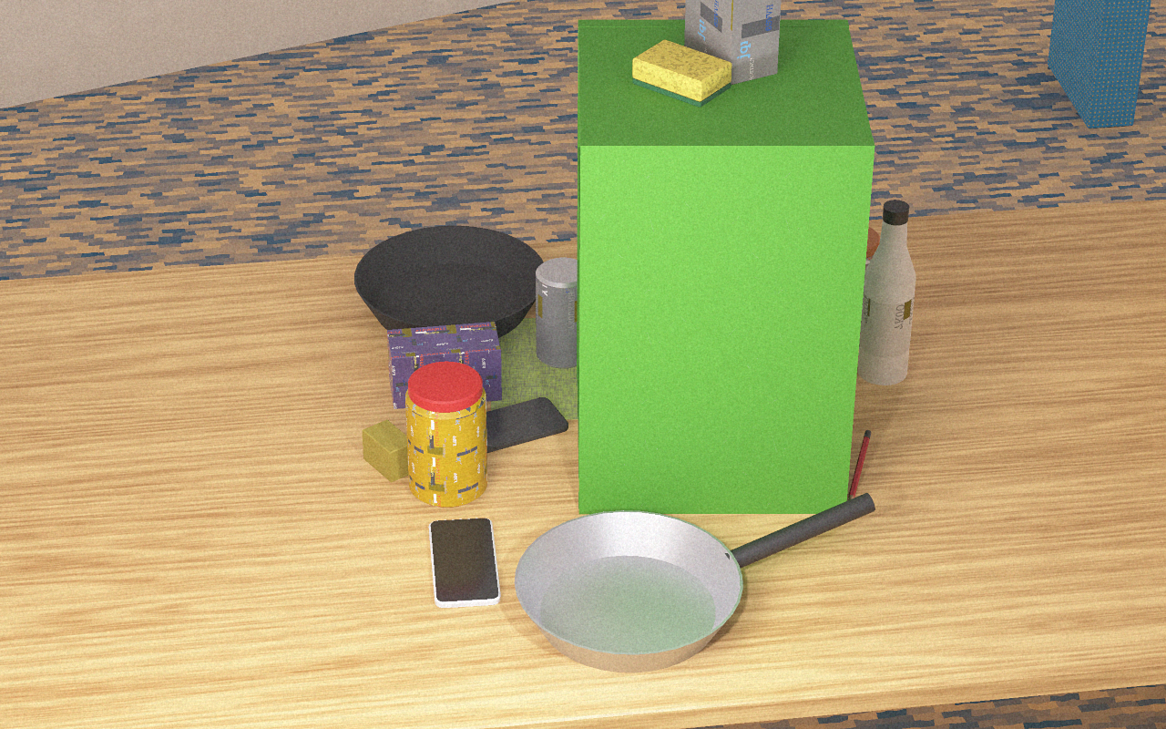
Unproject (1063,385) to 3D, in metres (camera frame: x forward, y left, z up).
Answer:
(3.043, -0.576, -0.026)

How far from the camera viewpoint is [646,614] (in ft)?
8.79

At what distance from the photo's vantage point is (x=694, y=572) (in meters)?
2.73

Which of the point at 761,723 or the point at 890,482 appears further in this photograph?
the point at 761,723

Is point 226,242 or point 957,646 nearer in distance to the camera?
point 957,646

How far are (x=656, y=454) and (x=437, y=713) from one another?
1.343 feet

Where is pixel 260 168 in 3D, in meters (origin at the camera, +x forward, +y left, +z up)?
(4.867, 0.618, 0.377)

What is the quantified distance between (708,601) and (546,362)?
482 millimetres

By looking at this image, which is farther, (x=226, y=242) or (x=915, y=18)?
(x=915, y=18)

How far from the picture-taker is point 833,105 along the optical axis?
2.64 m

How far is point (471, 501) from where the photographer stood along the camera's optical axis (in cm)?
283.7

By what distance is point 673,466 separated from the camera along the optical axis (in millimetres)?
2792

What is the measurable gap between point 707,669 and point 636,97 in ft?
1.97

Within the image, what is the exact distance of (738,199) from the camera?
260.2 cm

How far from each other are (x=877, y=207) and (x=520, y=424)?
6.362 ft

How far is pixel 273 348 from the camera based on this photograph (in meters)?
3.10

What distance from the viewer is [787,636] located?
2.66 meters
